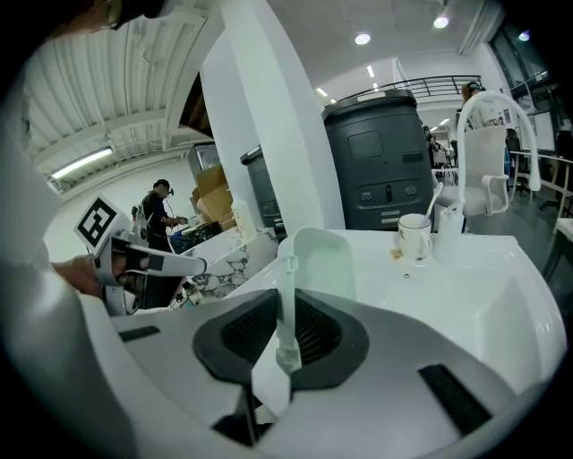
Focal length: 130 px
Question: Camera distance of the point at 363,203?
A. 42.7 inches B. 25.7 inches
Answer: B

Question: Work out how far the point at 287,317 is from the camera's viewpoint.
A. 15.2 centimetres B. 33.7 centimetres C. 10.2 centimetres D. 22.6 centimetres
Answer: C

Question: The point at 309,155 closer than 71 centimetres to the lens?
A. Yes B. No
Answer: A

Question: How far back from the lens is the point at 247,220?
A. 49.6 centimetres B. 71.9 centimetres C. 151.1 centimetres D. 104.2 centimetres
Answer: B

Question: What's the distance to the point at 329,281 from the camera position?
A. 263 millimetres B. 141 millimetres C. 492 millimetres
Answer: B

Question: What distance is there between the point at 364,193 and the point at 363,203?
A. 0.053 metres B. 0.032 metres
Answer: A

